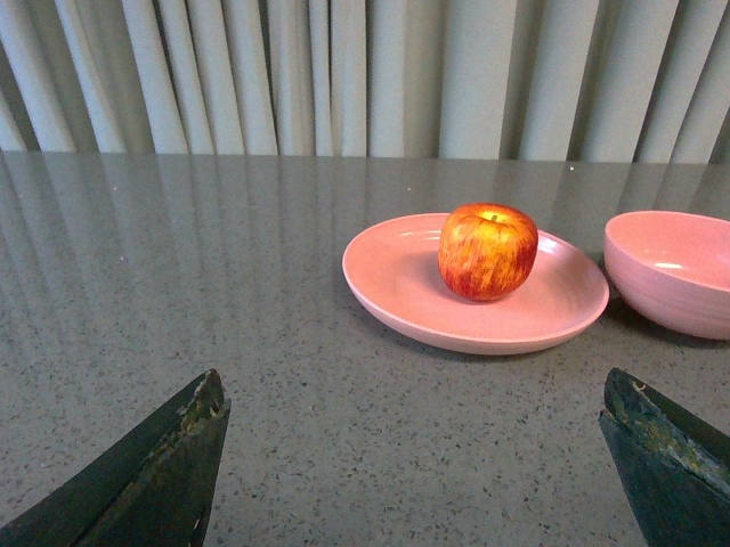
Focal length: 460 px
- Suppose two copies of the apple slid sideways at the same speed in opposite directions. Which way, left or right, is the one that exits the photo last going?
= left
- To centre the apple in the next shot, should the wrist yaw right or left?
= right
